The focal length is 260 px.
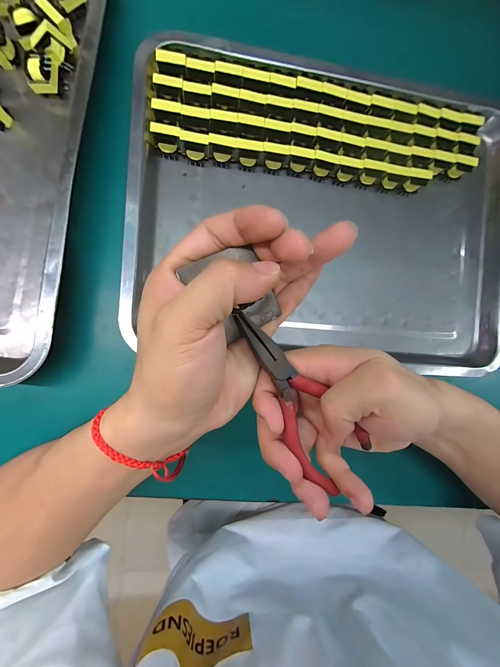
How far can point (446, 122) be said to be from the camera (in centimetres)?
26.8

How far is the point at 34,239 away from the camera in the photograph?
0.235m

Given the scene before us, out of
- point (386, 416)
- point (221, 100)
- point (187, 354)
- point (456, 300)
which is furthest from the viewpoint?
point (456, 300)

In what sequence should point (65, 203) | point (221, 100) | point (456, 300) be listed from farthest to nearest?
point (456, 300) > point (221, 100) > point (65, 203)

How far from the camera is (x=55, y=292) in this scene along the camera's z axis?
21.5cm

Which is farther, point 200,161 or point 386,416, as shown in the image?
point 200,161

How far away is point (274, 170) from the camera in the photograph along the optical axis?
0.265m

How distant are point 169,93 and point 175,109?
16 millimetres

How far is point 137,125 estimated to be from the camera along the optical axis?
236mm

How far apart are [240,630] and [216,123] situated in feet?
1.394

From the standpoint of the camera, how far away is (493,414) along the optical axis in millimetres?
178

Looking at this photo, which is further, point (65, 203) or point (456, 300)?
point (456, 300)

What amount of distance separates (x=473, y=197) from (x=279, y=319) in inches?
11.64

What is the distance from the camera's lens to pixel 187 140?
0.238 m

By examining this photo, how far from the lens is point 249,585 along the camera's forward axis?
23.9 cm

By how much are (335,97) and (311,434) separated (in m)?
0.304

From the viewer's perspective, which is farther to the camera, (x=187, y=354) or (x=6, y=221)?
(x=6, y=221)

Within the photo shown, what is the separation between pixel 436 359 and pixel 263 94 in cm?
31.2

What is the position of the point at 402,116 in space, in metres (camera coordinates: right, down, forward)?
(0.151, -0.211, 0.263)

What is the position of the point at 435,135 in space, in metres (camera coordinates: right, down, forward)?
(0.184, -0.193, 0.262)

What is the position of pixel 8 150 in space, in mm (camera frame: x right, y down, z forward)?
(-211, -159, 243)

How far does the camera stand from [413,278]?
284 millimetres

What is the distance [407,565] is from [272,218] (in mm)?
358
